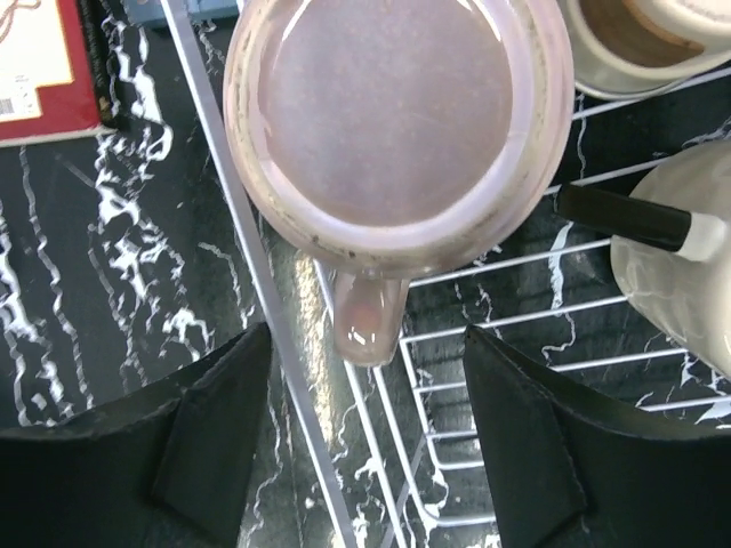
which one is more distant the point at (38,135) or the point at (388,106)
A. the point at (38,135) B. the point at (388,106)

A

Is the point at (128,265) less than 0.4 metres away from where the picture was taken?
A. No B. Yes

B

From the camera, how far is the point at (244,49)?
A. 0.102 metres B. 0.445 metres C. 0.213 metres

A

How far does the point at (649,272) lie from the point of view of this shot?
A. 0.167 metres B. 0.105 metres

A

